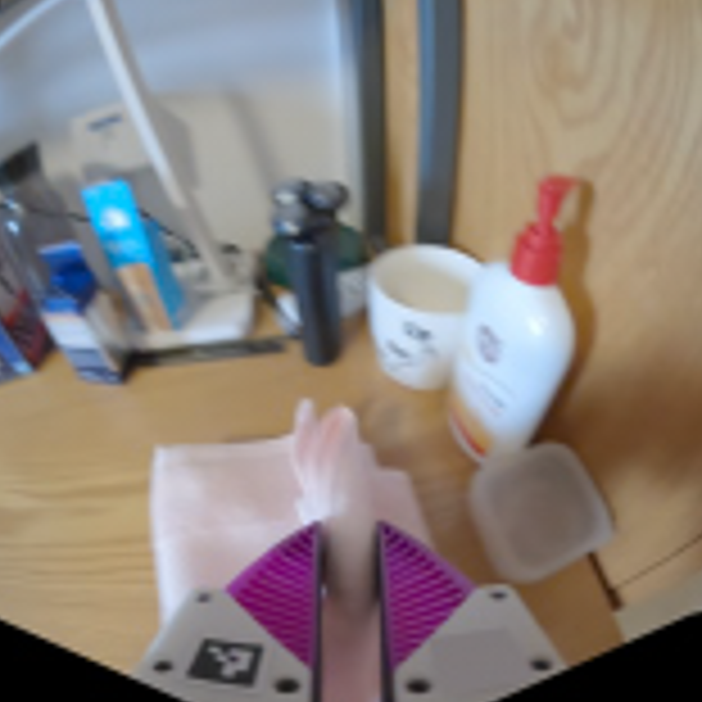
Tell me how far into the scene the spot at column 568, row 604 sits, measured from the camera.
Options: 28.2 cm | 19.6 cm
19.6 cm
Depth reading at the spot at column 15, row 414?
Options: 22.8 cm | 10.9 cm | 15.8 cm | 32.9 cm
32.9 cm
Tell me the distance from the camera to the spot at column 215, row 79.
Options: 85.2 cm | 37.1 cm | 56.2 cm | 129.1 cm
37.1 cm
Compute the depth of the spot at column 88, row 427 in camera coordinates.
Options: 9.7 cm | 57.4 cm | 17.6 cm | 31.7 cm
31.7 cm
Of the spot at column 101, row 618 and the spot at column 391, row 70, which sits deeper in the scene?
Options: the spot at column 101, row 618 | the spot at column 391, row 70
the spot at column 391, row 70
